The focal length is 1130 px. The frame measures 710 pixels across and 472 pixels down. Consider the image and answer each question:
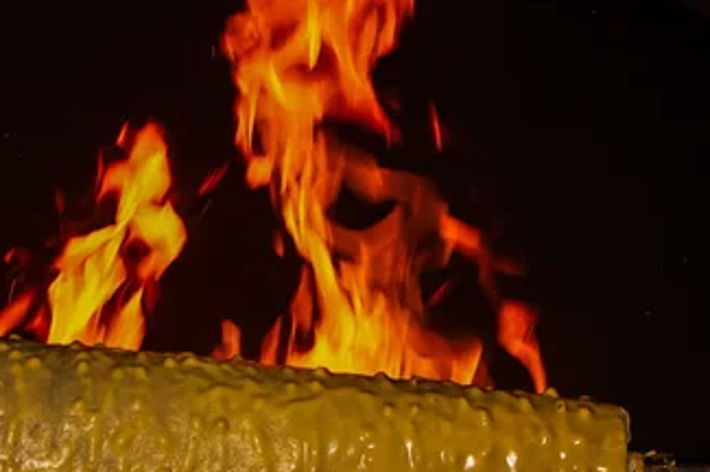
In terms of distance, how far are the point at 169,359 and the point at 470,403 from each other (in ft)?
1.42

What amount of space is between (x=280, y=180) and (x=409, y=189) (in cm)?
31

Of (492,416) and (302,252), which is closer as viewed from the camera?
(492,416)

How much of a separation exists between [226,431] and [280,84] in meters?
1.28

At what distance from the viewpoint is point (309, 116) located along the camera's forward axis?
2646 millimetres

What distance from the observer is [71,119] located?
2.49 m

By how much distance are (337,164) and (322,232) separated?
175mm

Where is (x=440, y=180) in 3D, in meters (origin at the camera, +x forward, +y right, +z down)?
(2.74, 0.20, -0.13)

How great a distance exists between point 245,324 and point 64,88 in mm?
734

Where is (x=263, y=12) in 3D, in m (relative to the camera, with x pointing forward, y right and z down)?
(2.51, -0.20, -0.49)

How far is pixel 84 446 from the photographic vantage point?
56.5 inches

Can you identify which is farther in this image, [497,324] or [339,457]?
[497,324]

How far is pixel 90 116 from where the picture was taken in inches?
98.7

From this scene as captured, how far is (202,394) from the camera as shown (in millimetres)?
1504

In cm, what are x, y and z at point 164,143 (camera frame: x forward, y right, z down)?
(259, -43, -21)

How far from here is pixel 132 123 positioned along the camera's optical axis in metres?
2.55

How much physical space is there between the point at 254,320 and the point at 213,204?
32 cm

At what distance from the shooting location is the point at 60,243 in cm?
259

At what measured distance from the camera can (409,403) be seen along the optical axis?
5.22ft

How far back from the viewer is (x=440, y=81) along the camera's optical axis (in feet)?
8.69

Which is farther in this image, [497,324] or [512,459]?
[497,324]
